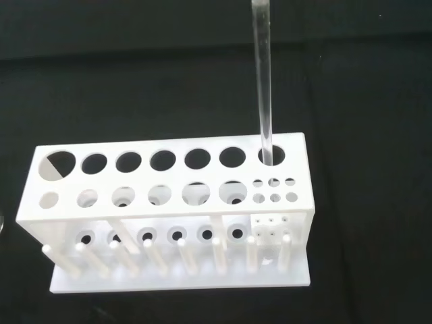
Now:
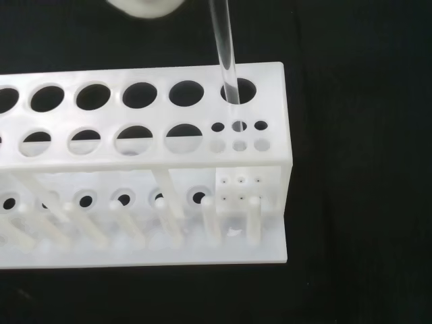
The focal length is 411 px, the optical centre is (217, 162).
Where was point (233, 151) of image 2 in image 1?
[271, 202]
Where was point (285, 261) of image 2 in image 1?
[308, 284]
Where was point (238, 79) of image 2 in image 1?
[273, 146]
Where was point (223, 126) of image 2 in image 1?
[261, 182]
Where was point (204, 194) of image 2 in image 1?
[241, 231]
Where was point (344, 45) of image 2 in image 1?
[349, 106]
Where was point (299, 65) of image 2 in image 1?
[313, 123]
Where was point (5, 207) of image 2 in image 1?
[84, 242]
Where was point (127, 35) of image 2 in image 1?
[171, 99]
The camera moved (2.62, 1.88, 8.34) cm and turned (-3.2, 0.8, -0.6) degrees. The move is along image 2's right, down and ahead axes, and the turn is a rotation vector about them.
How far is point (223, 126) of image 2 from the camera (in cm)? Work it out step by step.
In image 1: (261, 182)
Lens distortion: small
With the camera's turn undone = (261, 182) rotated by (3.2, -0.8, 0.6) degrees = (255, 159)
Shift in y = 159 - 126 = 33 px
Pixels from centre = 159 - 162 = -3 px
Depth = (focal length * move down - pixels from centre * move ahead) / shift = (411 * 1.88 - (-3) * 8.34) / 33 = (772.68 - (-25.02)) / 33 = 797.7 / 33 = 24.2 cm
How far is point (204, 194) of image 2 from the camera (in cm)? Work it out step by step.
In image 1: (241, 231)
Lens distortion: small
With the camera's turn undone = (241, 231) rotated by (3.2, -0.8, 0.6) degrees = (234, 208)
Shift in x = 234 - 204 = 30 px
Pixels from centre = 234 - 217 = 17 px
Depth = (focal length * move right - pixels from centre * move ahead) / shift = (411 * 2.62 - 17 * 8.34) / 30 = (1076.82 - 141.78) / 30 = 935.04 / 30 = 31.2 cm
